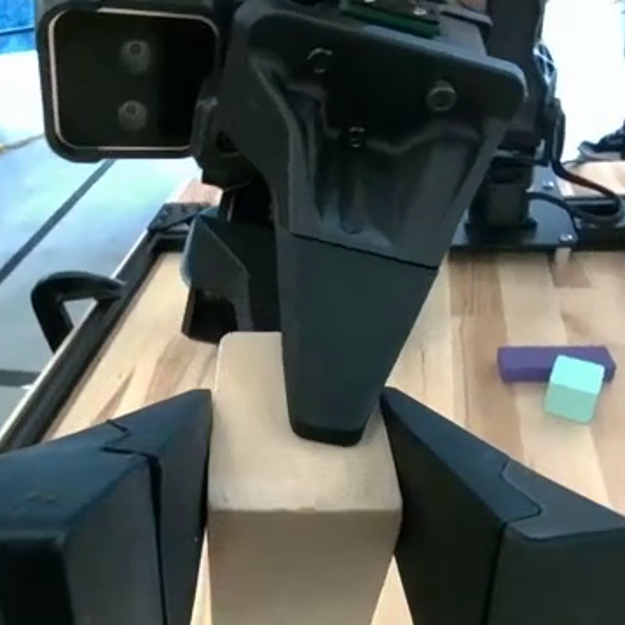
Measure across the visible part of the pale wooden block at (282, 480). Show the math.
Physical size ≈ 3.0 cm
Opposite edges: (208, 480), (397, 480)
Apparent size = 397 - 208 = 189 px
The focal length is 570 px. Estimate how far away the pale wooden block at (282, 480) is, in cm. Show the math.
Depth = focal length × physical size / apparent size = 570 × 3.0 / 189 = 9.0 cm
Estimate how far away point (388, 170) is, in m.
0.110
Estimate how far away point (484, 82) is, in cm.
10.8
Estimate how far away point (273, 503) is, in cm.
8.8
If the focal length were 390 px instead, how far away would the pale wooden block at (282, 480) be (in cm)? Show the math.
Depth = focal length × physical size / apparent size = 390 × 3.0 / 189 = 6.2 cm
